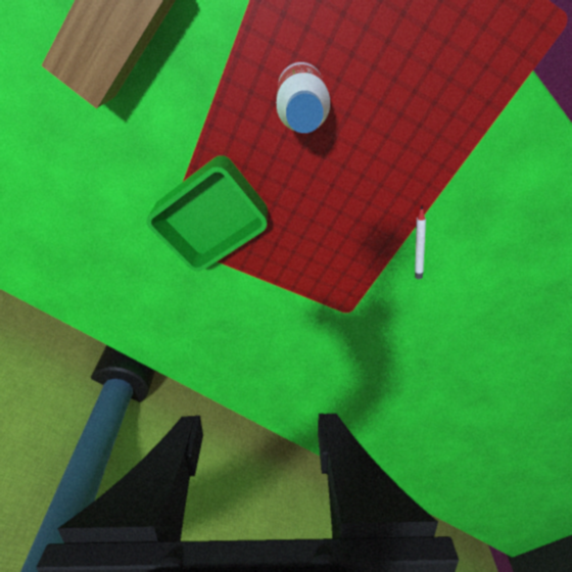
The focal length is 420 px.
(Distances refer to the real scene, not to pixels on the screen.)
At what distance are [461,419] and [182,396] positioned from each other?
0.488 meters

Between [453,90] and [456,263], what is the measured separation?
0.213m

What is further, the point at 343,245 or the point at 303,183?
the point at 343,245

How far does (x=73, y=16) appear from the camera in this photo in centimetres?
34.6

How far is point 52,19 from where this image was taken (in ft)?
1.282

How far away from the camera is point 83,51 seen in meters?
0.361

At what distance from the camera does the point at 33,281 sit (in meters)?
0.561

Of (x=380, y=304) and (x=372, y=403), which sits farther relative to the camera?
(x=372, y=403)

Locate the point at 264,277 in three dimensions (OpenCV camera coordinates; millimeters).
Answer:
(-29, -12, 557)

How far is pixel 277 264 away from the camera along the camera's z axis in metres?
0.545

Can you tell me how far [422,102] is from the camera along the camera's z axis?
432mm

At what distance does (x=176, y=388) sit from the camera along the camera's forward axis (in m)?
0.741

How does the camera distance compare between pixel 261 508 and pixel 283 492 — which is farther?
pixel 283 492

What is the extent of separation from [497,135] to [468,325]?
0.270 metres

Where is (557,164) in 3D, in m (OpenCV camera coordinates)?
(0.304, -0.136, 0.471)

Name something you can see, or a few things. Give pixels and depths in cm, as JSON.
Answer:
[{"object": "bottle", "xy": [302, 97], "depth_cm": 32.9}, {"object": "tray", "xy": [208, 215], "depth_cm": 50.1}, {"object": "block", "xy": [103, 44], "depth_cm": 35.7}, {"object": "pen", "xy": [420, 244], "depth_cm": 51.7}]

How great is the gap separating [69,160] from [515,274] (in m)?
0.564

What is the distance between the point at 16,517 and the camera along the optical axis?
47.0 centimetres
